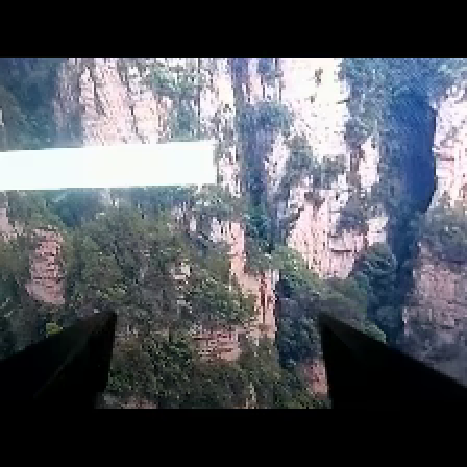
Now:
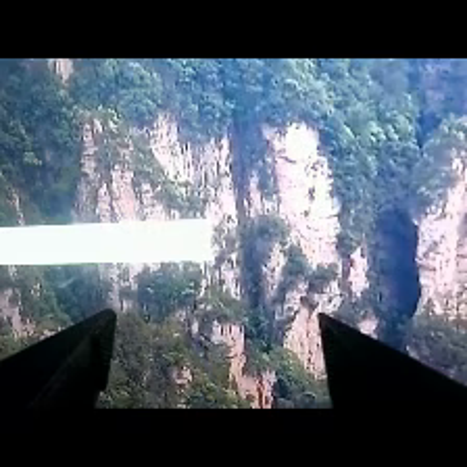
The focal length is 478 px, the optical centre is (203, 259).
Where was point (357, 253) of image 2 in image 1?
[368, 143]
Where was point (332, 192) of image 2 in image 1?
[341, 74]
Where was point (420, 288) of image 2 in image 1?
[435, 180]
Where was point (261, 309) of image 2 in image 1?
[263, 207]
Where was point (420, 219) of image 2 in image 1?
[438, 103]
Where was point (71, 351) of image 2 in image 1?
on the gripper
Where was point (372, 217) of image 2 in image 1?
[385, 102]
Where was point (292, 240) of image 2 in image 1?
[297, 130]
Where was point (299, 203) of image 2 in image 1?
[303, 87]
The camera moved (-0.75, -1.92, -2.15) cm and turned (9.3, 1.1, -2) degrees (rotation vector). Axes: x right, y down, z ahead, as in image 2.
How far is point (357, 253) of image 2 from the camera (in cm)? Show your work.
Match in image 1: (368, 143)
Lens distortion: small
Without the rotation = (368, 143) rotated by (-9.3, -1.1, 2) degrees = (356, 229)
Parallax in y = 229 - 253 = -24 px
Pixels from centre = 229 - 259 = -30 px
Depth = (focal length · move down - pixels from centre · move ahead) / parallax = (478 · (-1.92) - (-30) · (-2.15)) / (-24) = (-917.76 - 64.5) / (-24) = -982.26 / (-24) = 40.9 cm
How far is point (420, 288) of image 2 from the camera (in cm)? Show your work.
Match in image 1: (435, 180)
Lens distortion: small
Without the rotation = (435, 180) rotated by (-9.3, -1.1, 2) degrees = (422, 266)
Parallax in y = 266 - 288 = -22 px
Pixels from centre = 266 - 259 = 7 px
Depth = (focal length · move down - pixels from centre · move ahead) / parallax = (478 · (-1.92) - 7 · (-2.15)) / (-22) = (-917.76 - (-15.05)) / (-22) = -902.71 / (-22) = 41.0 cm
